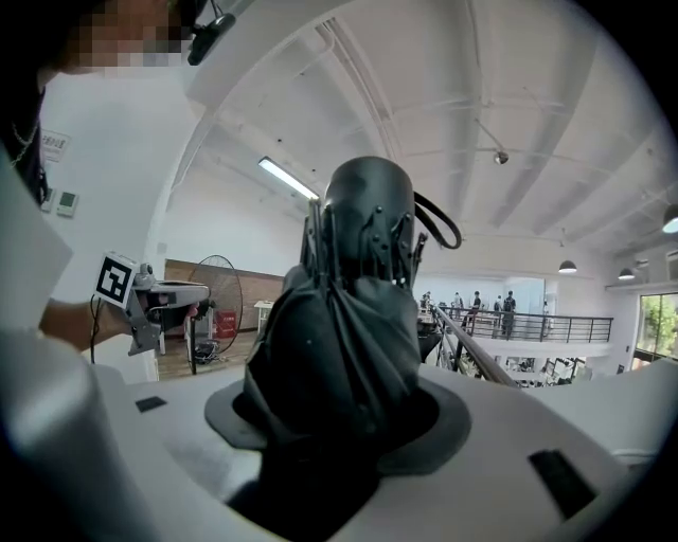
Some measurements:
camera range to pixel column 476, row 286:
4.202 m
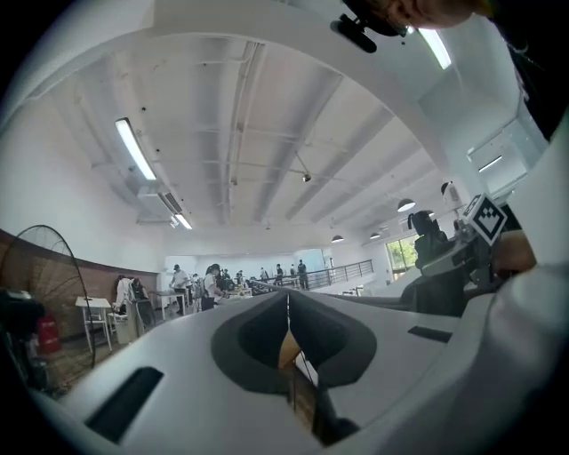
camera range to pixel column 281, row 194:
4.076 m
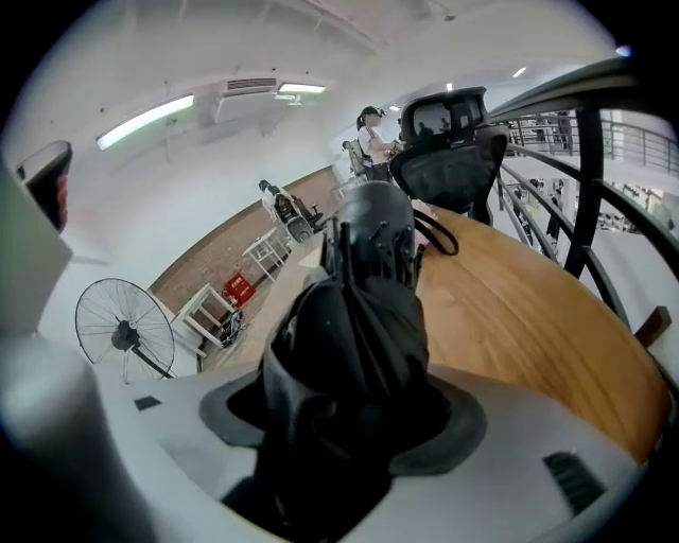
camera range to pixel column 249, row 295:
2.678 m
